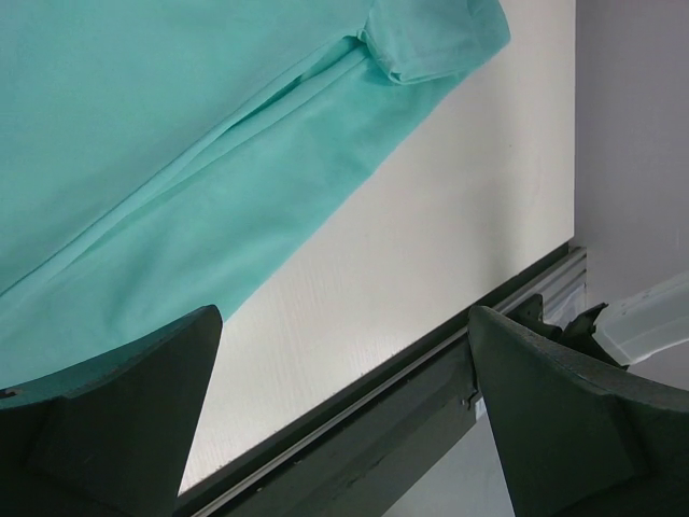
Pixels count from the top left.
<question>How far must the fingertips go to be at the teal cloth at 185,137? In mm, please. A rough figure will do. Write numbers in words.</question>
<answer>One hundred eighty-three millimetres</answer>
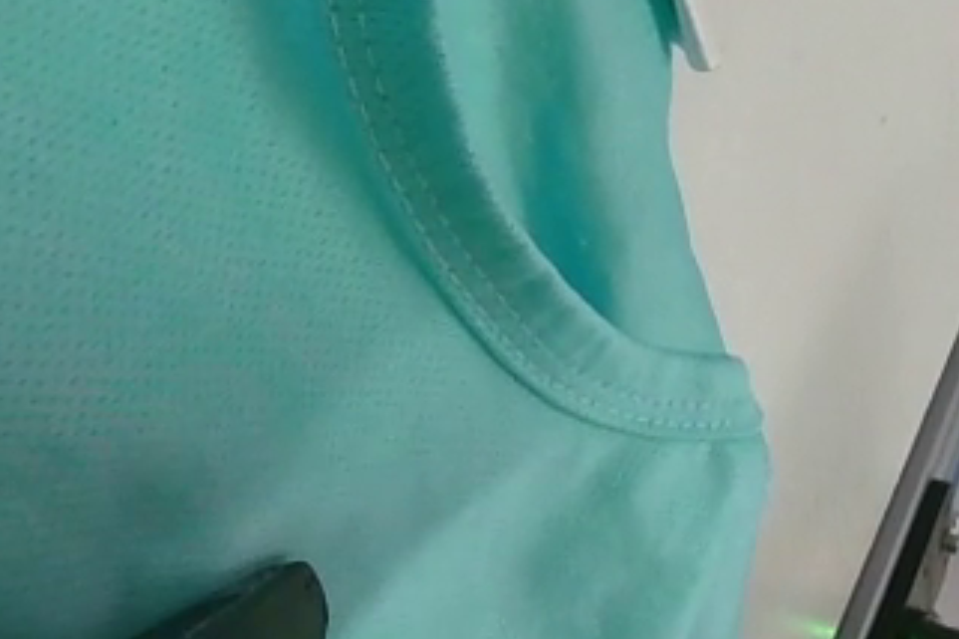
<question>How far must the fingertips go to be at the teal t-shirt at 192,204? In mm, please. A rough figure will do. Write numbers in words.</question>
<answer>Sixty-nine millimetres</answer>
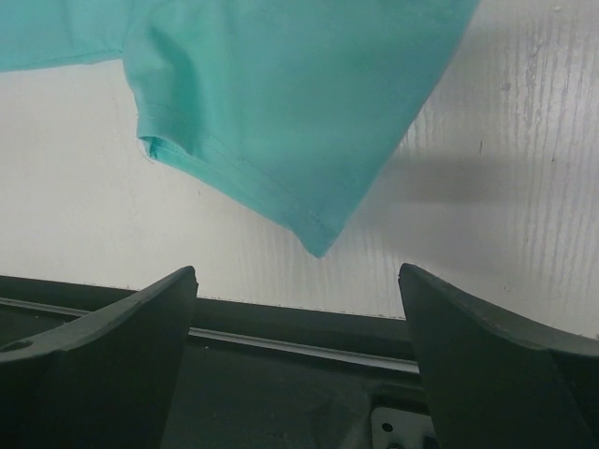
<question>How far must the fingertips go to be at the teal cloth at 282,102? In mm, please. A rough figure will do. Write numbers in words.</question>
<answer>Eighty-five millimetres</answer>
